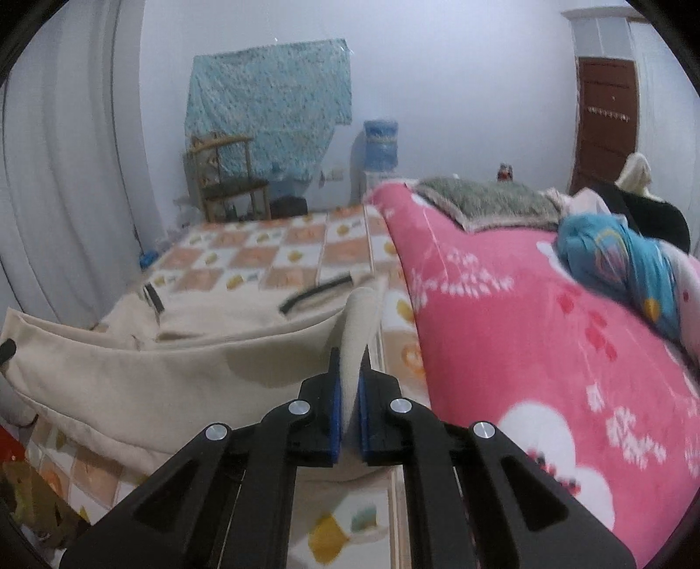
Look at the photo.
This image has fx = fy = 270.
Q: How far into the scene is the spot at pixel <395, 395>, counting from the camera, in cm? Use a full sentence.
A: From where the picture was taken, the spot at pixel <395, 395> is about 8.4 cm away.
Q: How far into the scene is the spot at pixel <442, 268>, counting from the camera, in cm? Use a full sentence.
A: From where the picture was taken, the spot at pixel <442, 268> is about 42.5 cm away.
Q: How far into the scene is the spot at pixel <479, 363>, counting from the camera, in cm? Use a full sentence.
A: From where the picture was taken, the spot at pixel <479, 363> is about 26.2 cm away.
Q: How far into the scene is the spot at pixel <258, 189>, counting from the camera, in cm? Use a full sentence.
A: From where the picture was taken, the spot at pixel <258, 189> is about 143.6 cm away.
Q: How far into the scene is the spot at pixel <452, 76>, counting from the camera, in cm? Use a full sentence.
A: From where the picture was taken, the spot at pixel <452, 76> is about 147.6 cm away.
